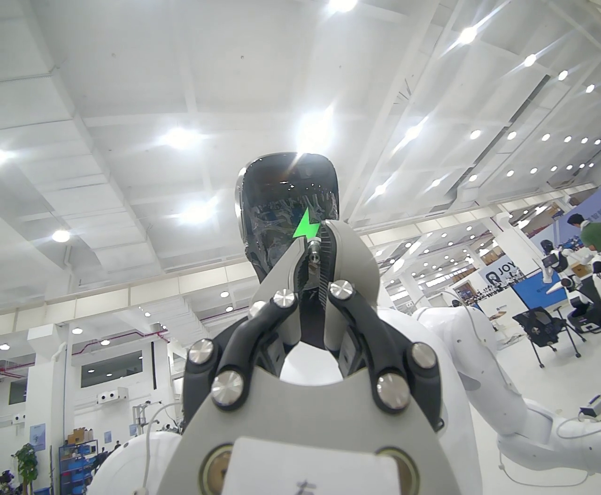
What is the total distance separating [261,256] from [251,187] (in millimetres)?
93

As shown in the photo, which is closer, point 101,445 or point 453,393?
point 453,393

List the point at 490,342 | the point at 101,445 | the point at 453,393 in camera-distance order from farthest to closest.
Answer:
the point at 101,445, the point at 490,342, the point at 453,393

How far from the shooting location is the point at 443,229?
19.302 feet

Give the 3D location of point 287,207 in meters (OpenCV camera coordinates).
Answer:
(-0.028, -0.038, 0.300)

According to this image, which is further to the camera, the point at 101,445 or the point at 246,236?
the point at 101,445

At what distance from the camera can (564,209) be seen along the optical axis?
5475mm

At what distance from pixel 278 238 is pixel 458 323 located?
326mm

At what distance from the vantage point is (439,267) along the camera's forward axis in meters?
6.10

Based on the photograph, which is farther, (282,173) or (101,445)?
(101,445)

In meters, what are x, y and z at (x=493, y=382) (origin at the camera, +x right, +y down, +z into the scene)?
(0.316, 0.254, 0.373)

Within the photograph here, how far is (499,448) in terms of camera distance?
424 mm

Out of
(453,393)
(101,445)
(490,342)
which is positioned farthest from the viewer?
(101,445)

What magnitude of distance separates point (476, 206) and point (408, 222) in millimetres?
1959

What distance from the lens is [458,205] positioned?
19.139 feet

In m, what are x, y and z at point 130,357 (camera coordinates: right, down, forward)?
(-4.270, 2.874, 4.953)

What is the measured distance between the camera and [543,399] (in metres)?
2.15

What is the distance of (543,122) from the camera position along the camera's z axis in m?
4.31

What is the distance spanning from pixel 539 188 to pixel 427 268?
393.0cm

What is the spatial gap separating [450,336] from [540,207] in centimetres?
805.4

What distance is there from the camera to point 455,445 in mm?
213

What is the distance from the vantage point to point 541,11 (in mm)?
2610

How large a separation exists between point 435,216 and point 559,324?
3391 mm
